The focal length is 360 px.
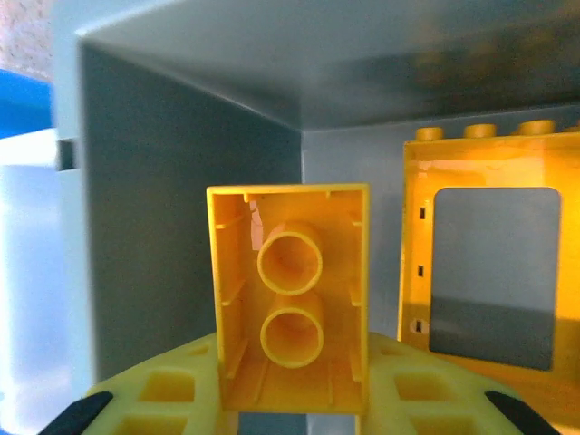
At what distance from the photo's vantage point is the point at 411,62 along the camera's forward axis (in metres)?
0.092

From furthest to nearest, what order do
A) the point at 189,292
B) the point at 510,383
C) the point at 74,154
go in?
the point at 510,383 > the point at 189,292 > the point at 74,154

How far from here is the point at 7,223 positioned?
0.171m

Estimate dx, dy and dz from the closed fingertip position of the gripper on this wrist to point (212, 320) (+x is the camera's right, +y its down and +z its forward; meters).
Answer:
(-0.029, 0.000, 0.029)

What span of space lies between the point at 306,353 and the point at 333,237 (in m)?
0.024

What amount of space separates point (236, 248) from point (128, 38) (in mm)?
51

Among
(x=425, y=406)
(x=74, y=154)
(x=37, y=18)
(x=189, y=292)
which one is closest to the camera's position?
(x=425, y=406)

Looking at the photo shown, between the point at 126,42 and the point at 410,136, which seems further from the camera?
the point at 410,136

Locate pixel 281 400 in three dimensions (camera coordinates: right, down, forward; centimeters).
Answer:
(-0.2, 3.5, 7.0)

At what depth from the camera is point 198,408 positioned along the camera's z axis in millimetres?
58

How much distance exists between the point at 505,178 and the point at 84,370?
150 mm

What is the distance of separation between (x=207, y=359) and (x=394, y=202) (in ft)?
0.371

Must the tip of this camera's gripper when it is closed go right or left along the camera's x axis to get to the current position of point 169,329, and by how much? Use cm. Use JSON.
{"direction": "left", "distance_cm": 3.6}

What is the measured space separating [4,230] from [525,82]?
0.225m

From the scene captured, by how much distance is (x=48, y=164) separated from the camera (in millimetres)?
175

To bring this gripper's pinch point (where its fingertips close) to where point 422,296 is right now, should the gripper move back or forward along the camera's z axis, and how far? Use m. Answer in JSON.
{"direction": "forward", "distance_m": 0.059}

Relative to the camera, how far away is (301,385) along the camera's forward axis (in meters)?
0.073

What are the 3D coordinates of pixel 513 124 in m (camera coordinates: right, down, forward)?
(0.087, -0.038, 0.138)

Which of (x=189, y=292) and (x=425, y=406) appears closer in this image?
(x=425, y=406)

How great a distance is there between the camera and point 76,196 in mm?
78

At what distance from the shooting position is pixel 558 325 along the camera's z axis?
0.437 feet

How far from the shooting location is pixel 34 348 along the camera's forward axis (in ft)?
0.590

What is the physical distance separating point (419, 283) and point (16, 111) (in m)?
0.217

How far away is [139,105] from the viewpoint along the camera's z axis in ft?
0.291

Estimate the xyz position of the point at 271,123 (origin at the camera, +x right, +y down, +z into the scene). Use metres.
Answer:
(-0.008, -0.041, 0.150)

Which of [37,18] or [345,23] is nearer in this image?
[345,23]

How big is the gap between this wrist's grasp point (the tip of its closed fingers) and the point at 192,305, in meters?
0.038
